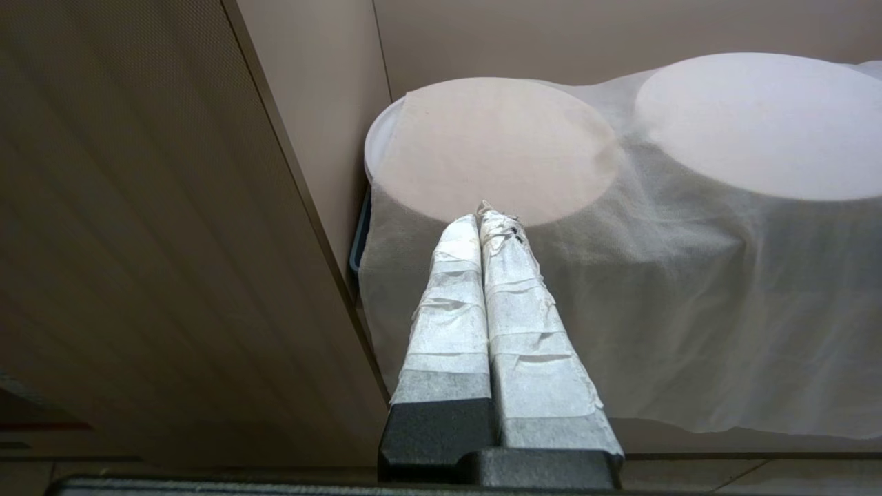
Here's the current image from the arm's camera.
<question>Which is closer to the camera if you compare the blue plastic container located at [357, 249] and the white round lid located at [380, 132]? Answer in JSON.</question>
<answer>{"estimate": "blue plastic container"}</answer>
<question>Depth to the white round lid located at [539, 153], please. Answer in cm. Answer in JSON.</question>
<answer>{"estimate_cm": 41.3}</answer>
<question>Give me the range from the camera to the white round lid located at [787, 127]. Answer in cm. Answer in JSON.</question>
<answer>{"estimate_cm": 40.5}</answer>
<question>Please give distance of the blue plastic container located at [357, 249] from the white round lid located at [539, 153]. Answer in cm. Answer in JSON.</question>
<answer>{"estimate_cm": 18.8}</answer>
